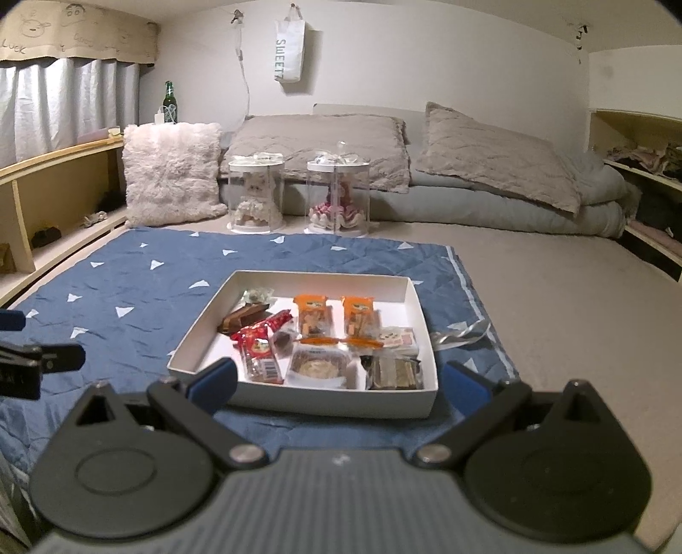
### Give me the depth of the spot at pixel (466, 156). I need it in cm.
108.7 cm.

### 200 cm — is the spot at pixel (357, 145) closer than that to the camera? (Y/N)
Y.

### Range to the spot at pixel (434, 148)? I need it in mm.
Maybe 1122 mm.

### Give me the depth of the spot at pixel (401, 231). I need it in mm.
It's about 1026 mm away.

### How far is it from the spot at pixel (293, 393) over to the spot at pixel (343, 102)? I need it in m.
Somewhere around 1.379 m.

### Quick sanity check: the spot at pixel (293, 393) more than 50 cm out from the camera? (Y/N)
N.

